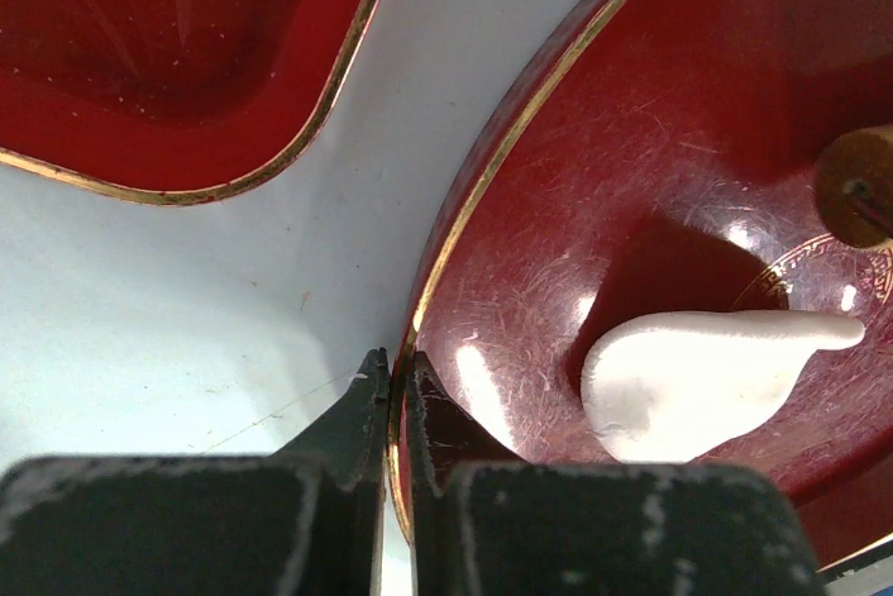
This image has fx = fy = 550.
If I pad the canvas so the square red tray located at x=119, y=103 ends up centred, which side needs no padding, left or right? right
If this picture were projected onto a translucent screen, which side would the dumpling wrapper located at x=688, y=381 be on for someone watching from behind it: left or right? left
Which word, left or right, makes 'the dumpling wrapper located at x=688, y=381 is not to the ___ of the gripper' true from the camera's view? left
